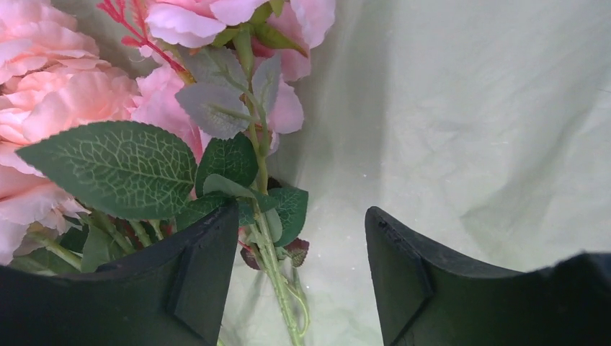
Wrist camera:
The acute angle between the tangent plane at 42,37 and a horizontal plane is 68°.
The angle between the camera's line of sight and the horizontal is 70°.
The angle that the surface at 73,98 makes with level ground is 60°.
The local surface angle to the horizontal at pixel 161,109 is 20°.
